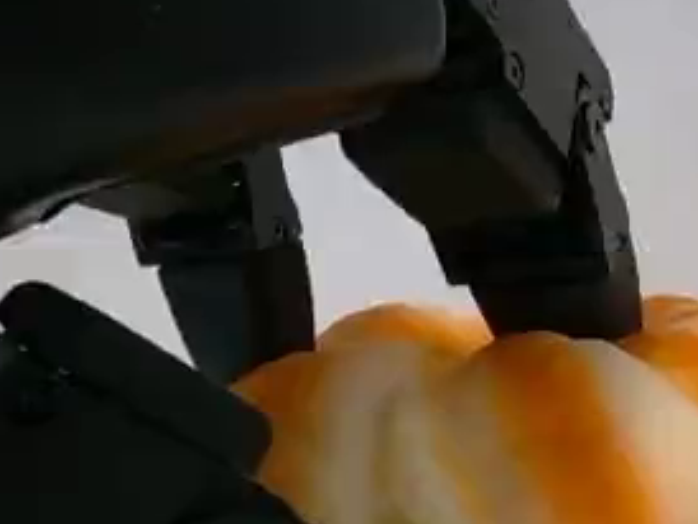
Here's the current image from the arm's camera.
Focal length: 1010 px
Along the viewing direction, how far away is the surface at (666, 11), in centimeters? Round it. 37
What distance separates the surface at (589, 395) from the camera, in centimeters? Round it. 13
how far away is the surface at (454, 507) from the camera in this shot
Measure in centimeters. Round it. 13
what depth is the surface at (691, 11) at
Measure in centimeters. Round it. 36
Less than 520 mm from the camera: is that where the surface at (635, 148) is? yes
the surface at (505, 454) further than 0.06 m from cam yes
